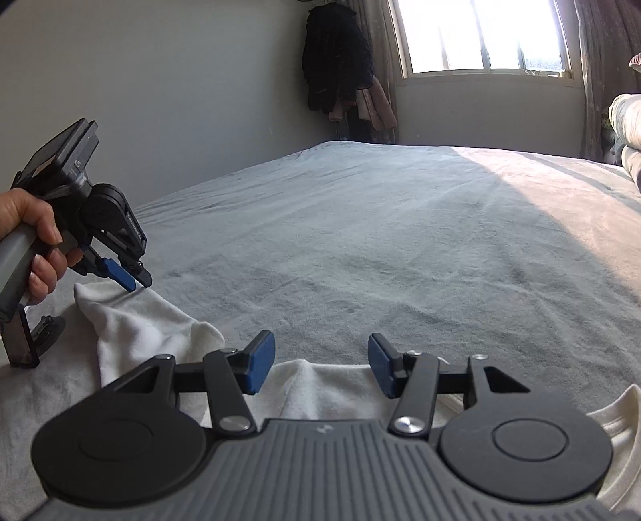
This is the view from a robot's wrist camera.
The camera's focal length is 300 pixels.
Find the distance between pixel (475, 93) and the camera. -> 171.3 centimeters
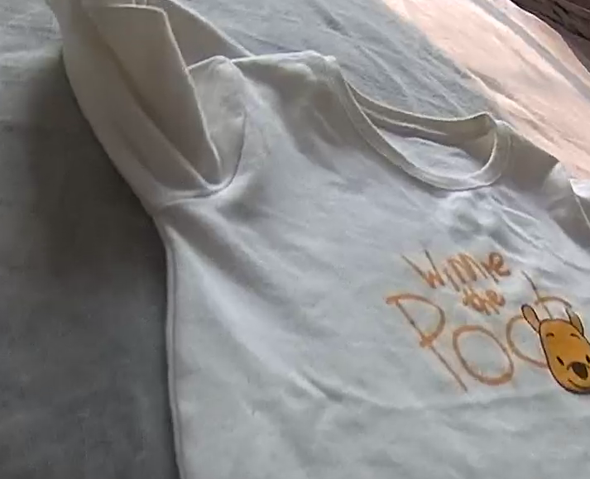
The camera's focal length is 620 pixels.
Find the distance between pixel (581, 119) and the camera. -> 64.4 centimeters
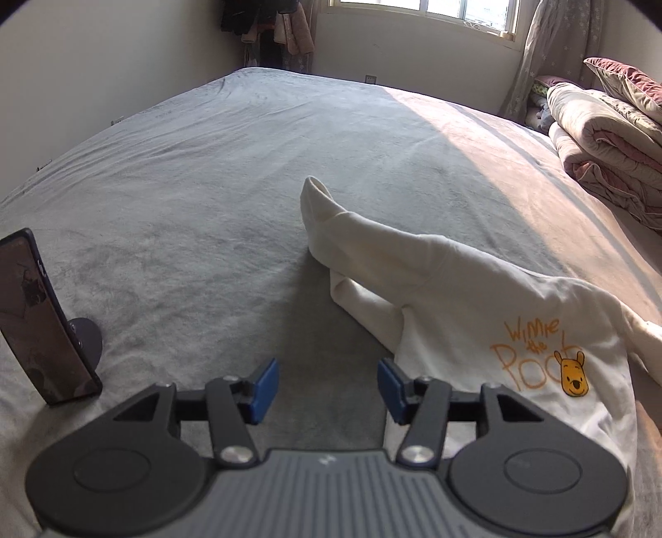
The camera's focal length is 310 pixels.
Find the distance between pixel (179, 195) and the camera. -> 43.0 centimeters
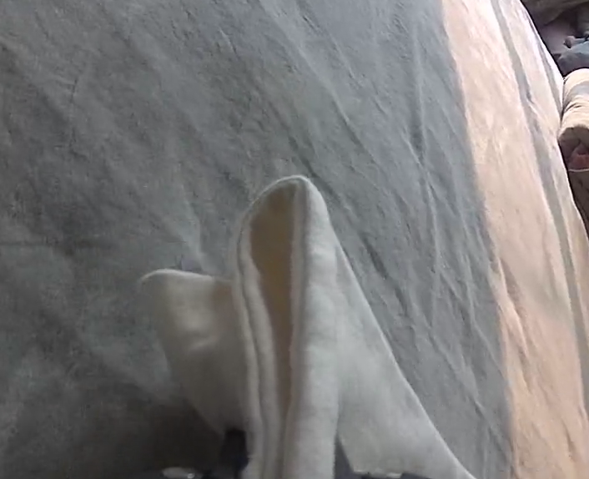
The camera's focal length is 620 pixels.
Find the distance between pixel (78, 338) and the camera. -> 18.5 centimeters
